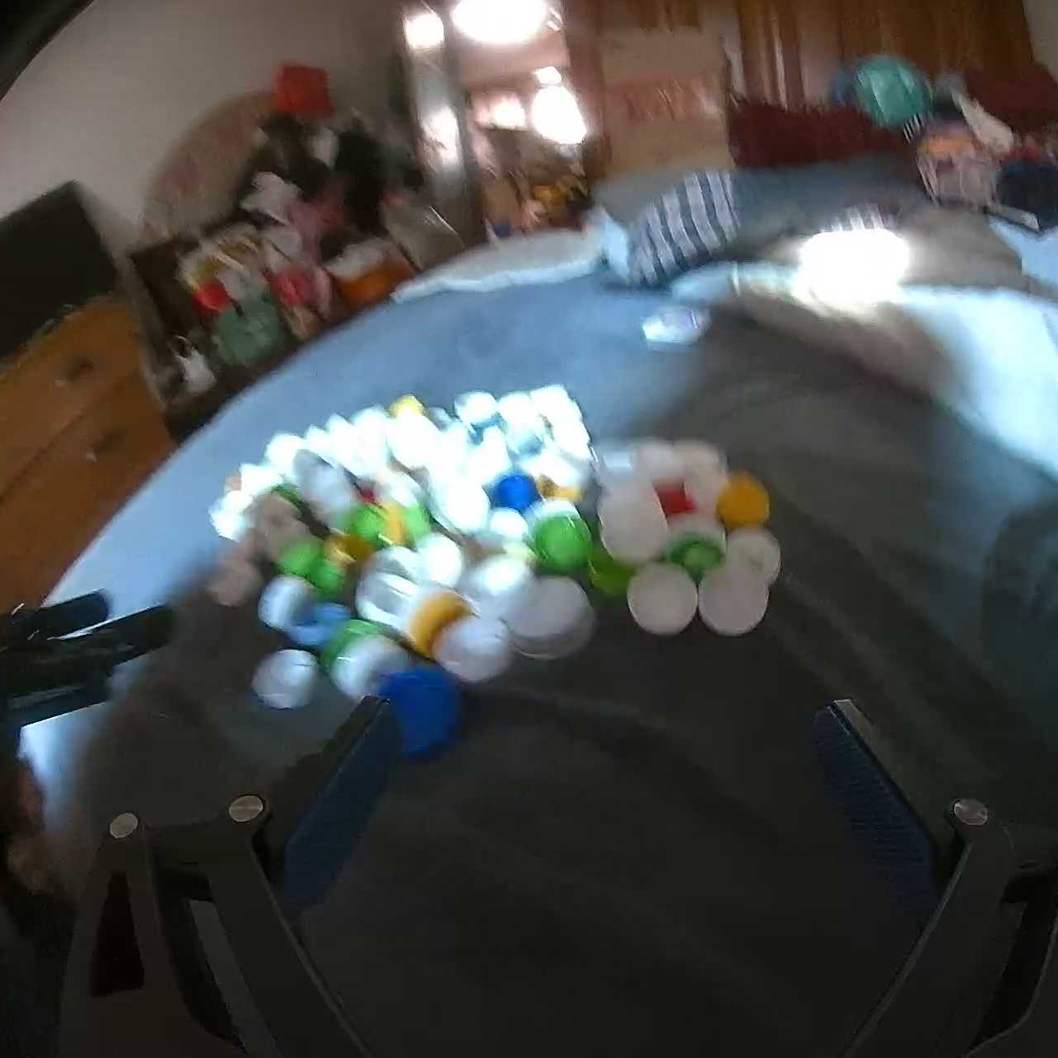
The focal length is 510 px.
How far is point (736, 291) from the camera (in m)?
0.560
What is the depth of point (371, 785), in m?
0.088
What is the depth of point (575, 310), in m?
0.611
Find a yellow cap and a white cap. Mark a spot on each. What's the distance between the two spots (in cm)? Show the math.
Yellow cap: at (743, 502), depth ≈ 26.5 cm
White cap: at (661, 595), depth ≈ 21.6 cm
Offset across the image ≈ 6.9 cm
Depth offset = 26.5 - 21.6 = 4.9 cm
Distance = √(offset across the image² + depth offset²) = √(6.9² + 4.9²) = 8.5 cm
